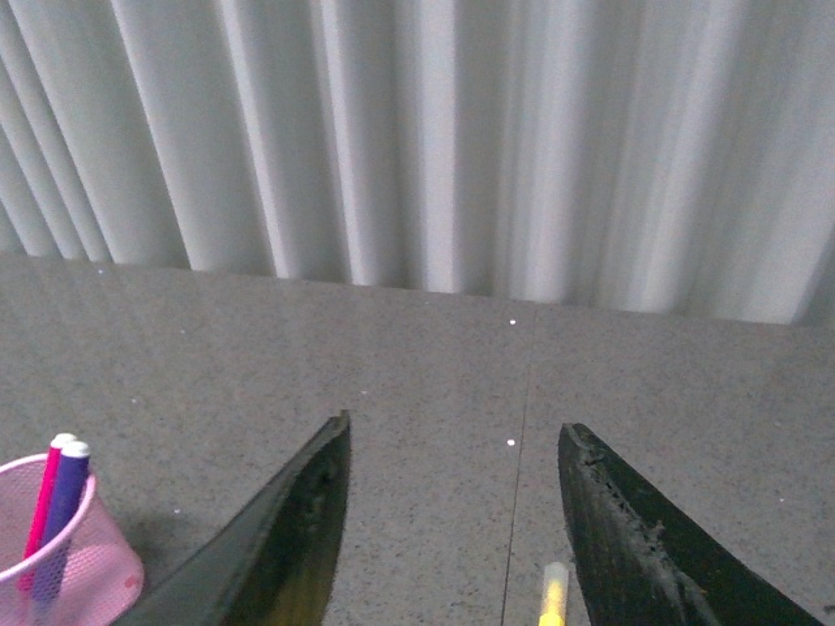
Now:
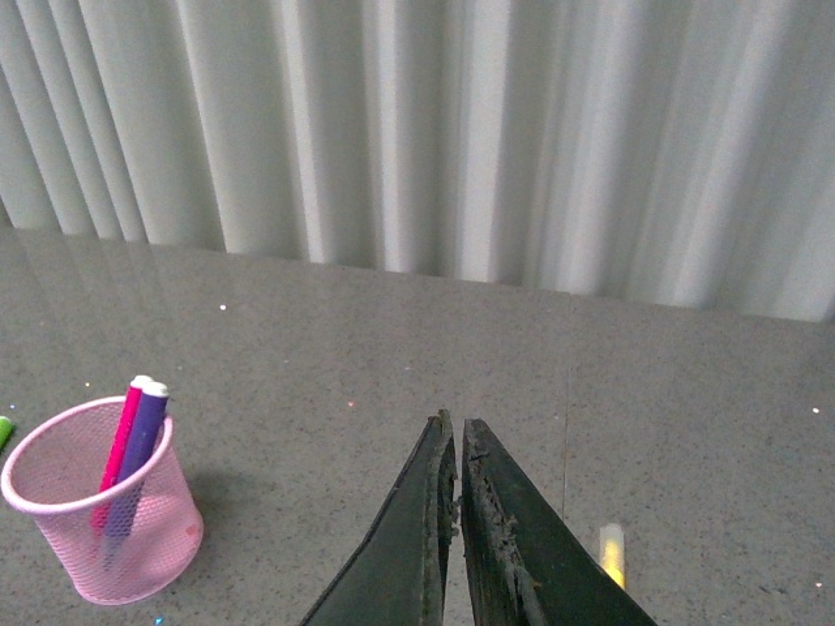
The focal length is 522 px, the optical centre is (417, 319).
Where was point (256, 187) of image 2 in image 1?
[215, 203]
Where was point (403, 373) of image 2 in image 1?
[359, 398]
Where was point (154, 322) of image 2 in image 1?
[112, 350]
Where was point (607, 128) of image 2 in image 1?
[564, 134]
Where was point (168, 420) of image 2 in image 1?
[92, 477]
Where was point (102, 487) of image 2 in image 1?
[27, 553]
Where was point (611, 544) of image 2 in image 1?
[554, 584]
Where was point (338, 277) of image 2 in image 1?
[301, 293]
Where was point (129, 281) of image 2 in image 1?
[90, 305]
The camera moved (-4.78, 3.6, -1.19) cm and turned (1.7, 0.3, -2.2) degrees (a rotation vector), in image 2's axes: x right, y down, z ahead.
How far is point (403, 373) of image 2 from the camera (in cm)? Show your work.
In image 1: (359, 398)
Lens distortion: small
Without the rotation = (359, 398) rotated by (-1.7, -0.3, 2.2) degrees = (353, 412)
Shift in x = 353 − 403 = -50 px
Pixels from centre = 353 − 417 = -64 px
Depth = (focal length × move right − pixels from centre × move ahead) ÷ shift = (522 × (-4.78) − (-64) × (-1.19)) ÷ (-50) = (-2495.16 − 76.16) ÷ (-50) = -2571.32 ÷ (-50) = 51.4 cm
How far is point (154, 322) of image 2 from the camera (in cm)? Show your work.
In image 1: (112, 350)
Lens distortion: small
Without the rotation = (112, 350) rotated by (-1.7, -0.3, 2.2) degrees = (106, 354)
Shift in x = 106 − 154 = -48 px
Pixels from centre = 106 − 417 = -311 px
Depth = (focal length × move right − pixels from centre × move ahead) ÷ shift = (522 × (-4.78) − (-311) × (-1.19)) ÷ (-48) = (-2495.16 − 370.09) ÷ (-48) = -2865.25 ÷ (-48) = 59.7 cm
